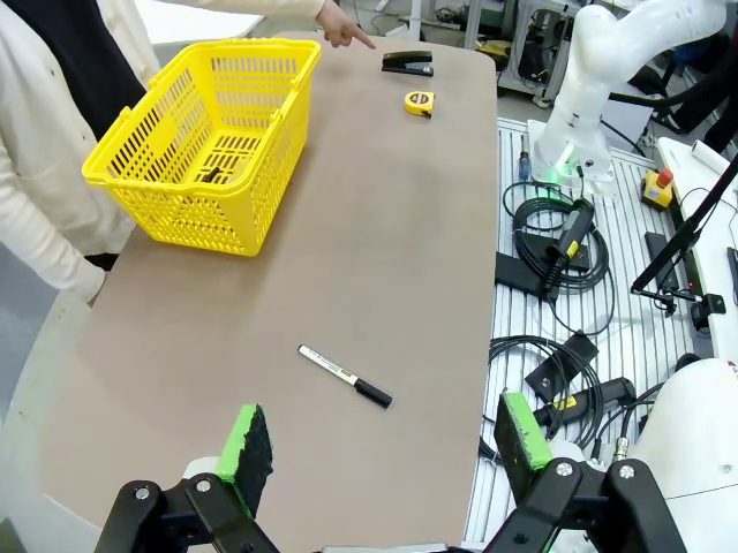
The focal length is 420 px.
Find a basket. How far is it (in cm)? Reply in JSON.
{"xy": [198, 161], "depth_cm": 70.5}
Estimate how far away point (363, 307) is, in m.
0.57
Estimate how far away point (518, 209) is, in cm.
84.9
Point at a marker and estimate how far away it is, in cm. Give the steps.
Pixel: (364, 388)
Edges: (299, 349), (389, 403)
Span in the image = √((389 - 299)² + (403 - 349)²) = 105 px
True span ≈ 13.5 cm
Depth = focal length × true span / span in the image = 420 × 13.5 / 105 = 54.0 cm
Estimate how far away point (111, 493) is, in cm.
42.3
